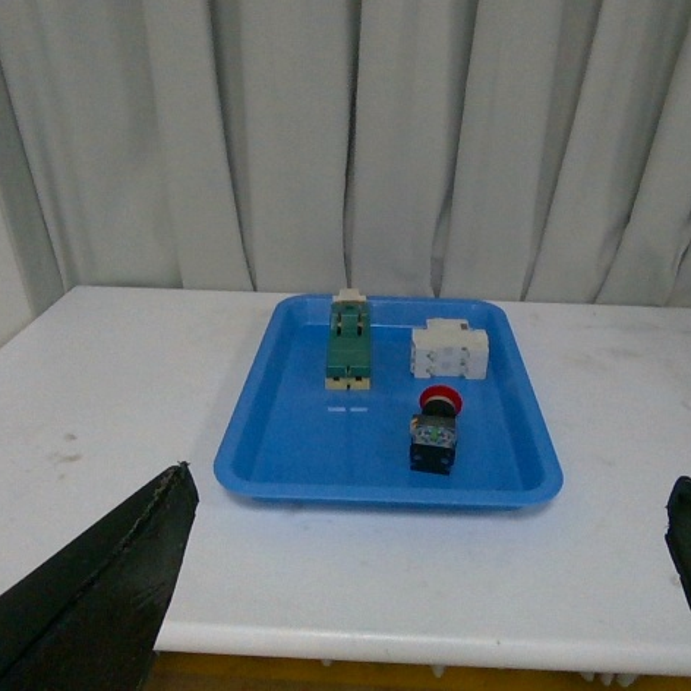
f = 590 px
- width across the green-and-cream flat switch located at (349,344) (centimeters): 4.3
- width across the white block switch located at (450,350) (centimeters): 7.5
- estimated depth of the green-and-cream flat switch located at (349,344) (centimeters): 59.0
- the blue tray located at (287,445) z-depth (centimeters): 50.2
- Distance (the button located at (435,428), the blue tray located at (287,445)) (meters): 0.128
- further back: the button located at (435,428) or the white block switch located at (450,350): white block switch
